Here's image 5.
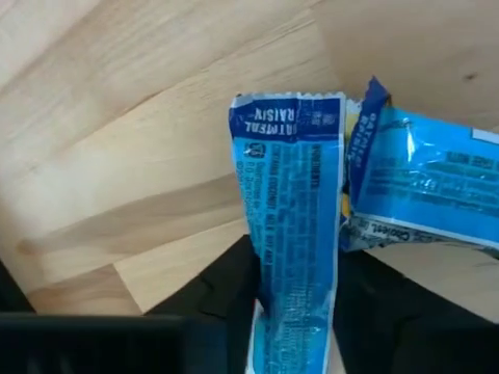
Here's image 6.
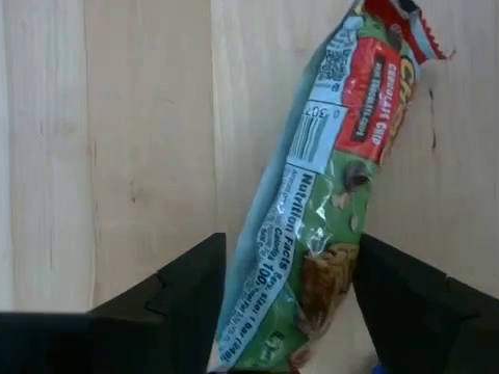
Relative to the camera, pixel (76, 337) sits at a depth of 35 millimetres.
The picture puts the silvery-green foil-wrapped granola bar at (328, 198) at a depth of 83 millimetres.
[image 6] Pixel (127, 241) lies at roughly 123 millimetres from the camera.
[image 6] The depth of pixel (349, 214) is 85 millimetres.
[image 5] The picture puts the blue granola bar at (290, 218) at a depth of 80 millimetres.
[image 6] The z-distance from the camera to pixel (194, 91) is 119 millimetres.
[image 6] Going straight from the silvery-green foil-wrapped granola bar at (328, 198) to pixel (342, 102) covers 24 millimetres.
